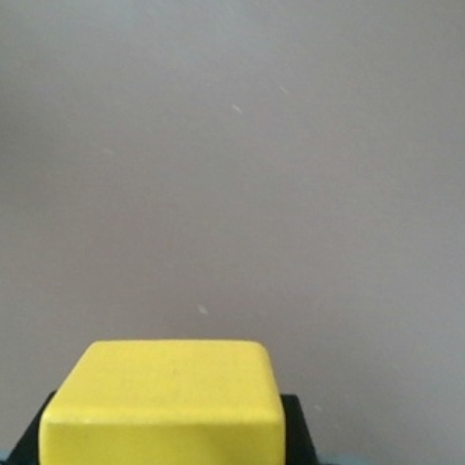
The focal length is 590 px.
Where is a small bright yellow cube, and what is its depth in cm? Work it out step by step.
Position in the image: (163, 430)
Edges: (40, 457), (283, 457)
Apparent size = 283 - 40 = 243 px
Physical size ≈ 4.6 cm
Depth = focal length * physical size / apparent size = 590 * 4.6 / 243 = 11.2 cm
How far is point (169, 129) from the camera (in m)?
0.41
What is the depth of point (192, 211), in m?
0.42
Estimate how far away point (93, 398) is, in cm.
11.5
